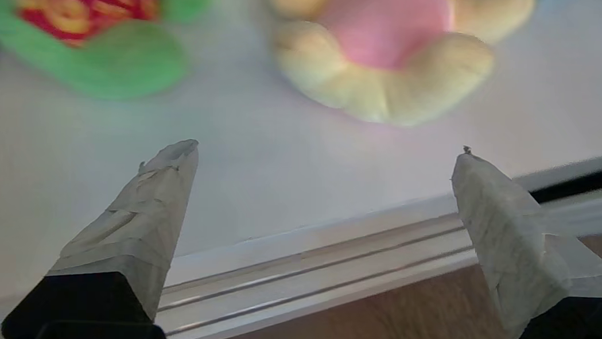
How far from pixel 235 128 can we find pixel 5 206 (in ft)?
0.44

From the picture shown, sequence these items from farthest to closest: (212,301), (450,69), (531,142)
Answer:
(212,301) > (531,142) > (450,69)

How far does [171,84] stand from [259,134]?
66mm

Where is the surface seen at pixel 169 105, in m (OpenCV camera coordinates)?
(-0.084, -0.041, 0.237)

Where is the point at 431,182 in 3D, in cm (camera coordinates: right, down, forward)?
(8.9, 0.9, 25.8)

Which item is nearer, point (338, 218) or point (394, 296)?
point (338, 218)

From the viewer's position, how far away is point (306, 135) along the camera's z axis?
249 mm

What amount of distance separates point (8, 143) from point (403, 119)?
0.775 feet

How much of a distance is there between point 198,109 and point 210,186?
0.05m

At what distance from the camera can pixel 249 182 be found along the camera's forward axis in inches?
9.10

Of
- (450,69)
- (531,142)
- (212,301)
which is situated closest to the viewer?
(450,69)

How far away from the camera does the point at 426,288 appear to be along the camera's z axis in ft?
2.56

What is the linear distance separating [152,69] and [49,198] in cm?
9.3

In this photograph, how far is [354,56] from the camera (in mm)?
224

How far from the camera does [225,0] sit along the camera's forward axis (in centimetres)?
27.1

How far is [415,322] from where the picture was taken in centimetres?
75.5

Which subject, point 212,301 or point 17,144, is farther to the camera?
point 212,301

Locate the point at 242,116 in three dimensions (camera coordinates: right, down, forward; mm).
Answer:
(-38, -34, 244)

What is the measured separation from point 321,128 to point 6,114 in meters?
0.19

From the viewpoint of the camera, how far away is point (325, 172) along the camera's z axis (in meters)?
0.24

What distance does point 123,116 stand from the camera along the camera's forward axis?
0.750 ft

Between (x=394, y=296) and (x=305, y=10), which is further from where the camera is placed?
(x=394, y=296)

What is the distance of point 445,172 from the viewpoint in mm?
263
